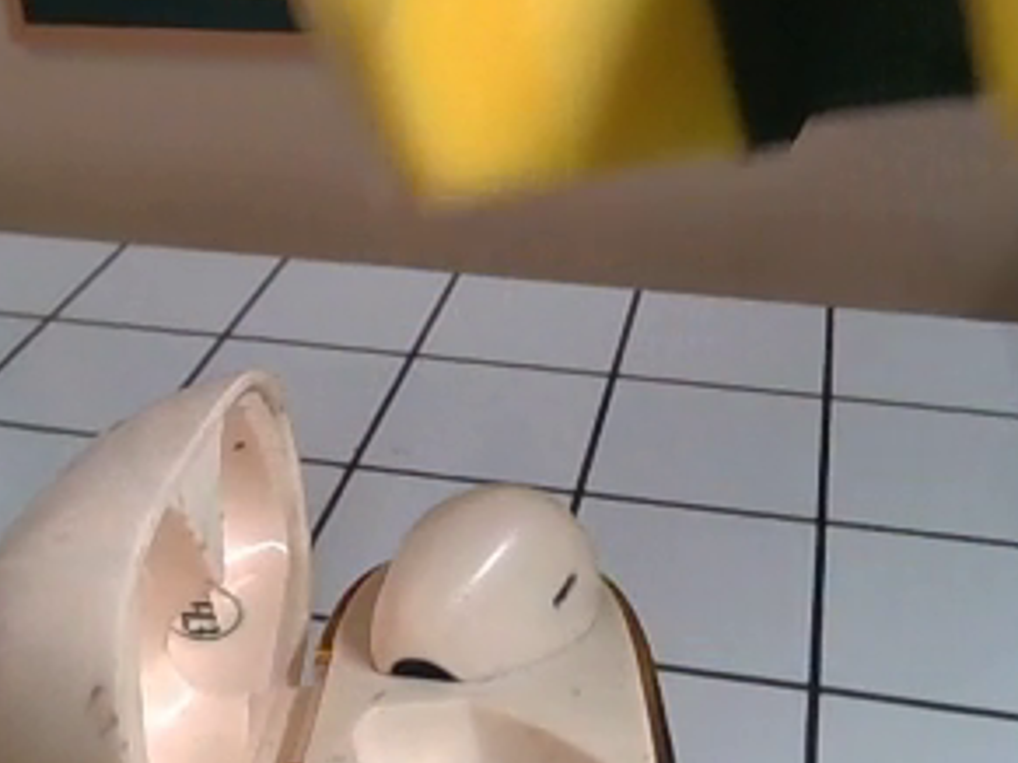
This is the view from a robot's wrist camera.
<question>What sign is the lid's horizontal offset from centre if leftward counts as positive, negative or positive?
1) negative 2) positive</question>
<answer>2) positive</answer>
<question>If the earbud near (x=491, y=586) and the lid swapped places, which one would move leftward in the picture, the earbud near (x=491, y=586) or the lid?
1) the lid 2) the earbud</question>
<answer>2) the earbud</answer>
